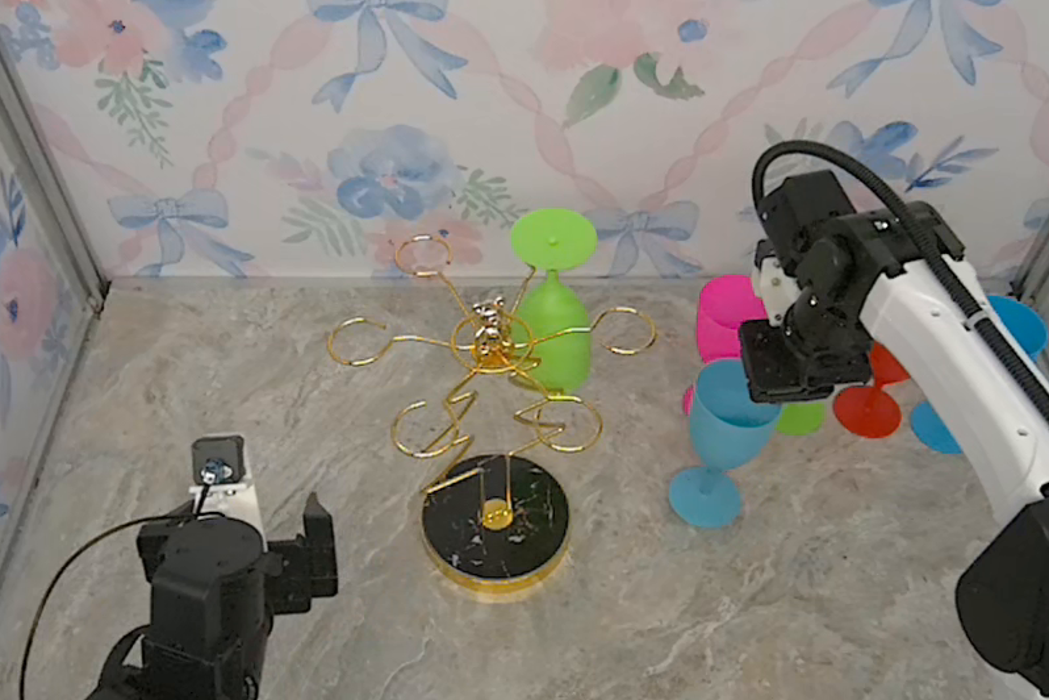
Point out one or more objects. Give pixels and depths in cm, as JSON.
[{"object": "gold wire glass rack", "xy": [496, 523], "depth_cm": 99.9}]
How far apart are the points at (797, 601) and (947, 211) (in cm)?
53.8
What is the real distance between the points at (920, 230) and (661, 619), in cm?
46.3
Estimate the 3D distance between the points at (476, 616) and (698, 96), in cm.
60.1
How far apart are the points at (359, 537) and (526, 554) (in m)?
0.17
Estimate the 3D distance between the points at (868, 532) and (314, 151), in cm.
73.3
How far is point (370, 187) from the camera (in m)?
1.16
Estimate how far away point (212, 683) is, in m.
0.58
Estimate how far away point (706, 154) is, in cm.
112.6
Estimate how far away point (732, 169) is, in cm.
114.2
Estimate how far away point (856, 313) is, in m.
0.67
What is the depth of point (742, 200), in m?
1.18
